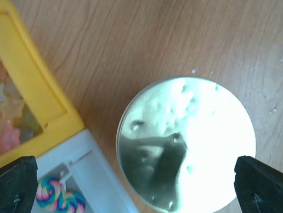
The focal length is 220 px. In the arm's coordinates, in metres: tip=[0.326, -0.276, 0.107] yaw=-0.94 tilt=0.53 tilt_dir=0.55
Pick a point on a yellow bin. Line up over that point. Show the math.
Yellow bin: at (27, 64)
Going straight down, the gripper lands at: (134, 157)
Error right in the picture ≈ -0.075 m
Error up in the picture ≈ 0.061 m
Picture right, in the arm's axes = (cos(yaw), sin(yaw)) = (cos(-0.94), sin(-0.94)) = (0.590, -0.808)
Picture up, in the arm's axes = (-sin(yaw), cos(yaw)) = (0.808, 0.590)
Move = error right × picture right + error up × picture up = -0.075 × (0.590, -0.808) + 0.061 × (0.808, 0.590) = (0.005, 0.097) m
New position = tip + move = (0.326, -0.276) + (0.005, 0.097) = (0.331, -0.179) m
Length of the move = √(0.005² + 0.097²) = 0.097 m
Lined up already (within 0.02 m)? 0.097 ≥ 0.02, so no
